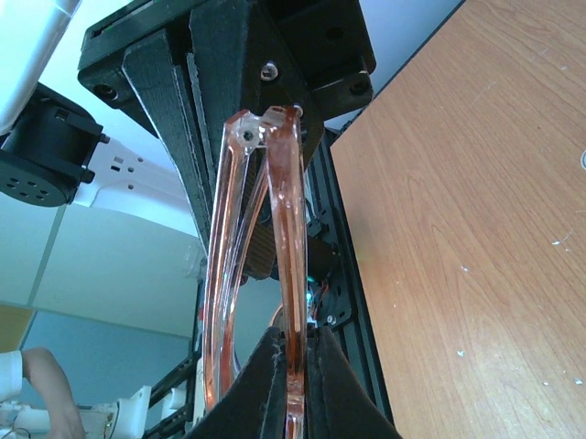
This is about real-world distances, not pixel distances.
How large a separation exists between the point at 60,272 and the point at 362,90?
128.4 cm

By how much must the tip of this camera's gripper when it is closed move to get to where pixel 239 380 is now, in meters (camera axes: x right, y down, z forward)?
(-0.011, -0.004, -0.032)

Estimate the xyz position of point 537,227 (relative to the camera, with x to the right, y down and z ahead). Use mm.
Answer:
(215, 8, 312)

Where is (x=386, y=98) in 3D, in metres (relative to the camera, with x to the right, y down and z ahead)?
(0.149, -0.189, 0.564)

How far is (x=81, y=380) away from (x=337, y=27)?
65.81 inches

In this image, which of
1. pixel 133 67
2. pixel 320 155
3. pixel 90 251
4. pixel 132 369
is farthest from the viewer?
pixel 132 369

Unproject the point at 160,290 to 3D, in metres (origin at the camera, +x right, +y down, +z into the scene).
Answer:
(-0.464, 0.256, 1.256)

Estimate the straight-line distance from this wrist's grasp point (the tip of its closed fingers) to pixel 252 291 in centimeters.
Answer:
64.9

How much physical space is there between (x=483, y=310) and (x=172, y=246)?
0.934 m

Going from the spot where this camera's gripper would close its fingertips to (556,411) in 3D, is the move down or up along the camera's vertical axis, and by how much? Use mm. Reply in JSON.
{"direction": "down", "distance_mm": 109}

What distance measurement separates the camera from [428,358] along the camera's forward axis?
1.172ft

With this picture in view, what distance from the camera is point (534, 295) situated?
0.296m

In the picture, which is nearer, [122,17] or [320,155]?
[122,17]

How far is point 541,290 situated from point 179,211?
0.349m

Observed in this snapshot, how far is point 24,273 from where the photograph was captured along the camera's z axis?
3.724 ft

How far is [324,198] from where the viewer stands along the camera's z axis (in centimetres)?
60.6

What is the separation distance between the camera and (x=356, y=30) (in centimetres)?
12.4

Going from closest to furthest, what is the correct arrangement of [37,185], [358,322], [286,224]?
1. [286,224]
2. [37,185]
3. [358,322]

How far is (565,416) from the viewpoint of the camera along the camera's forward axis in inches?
9.97

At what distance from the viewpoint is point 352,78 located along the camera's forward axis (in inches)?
5.26

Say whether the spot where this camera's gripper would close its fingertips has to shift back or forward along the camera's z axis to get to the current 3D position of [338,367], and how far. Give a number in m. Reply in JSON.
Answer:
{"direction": "back", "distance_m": 0.027}

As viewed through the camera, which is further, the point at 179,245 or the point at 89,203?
the point at 179,245

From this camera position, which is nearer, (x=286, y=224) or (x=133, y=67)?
(x=286, y=224)

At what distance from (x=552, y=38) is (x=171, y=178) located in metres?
0.421

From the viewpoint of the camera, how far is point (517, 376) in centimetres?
28.6

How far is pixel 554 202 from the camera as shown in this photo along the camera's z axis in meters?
0.306

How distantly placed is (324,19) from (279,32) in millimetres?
16
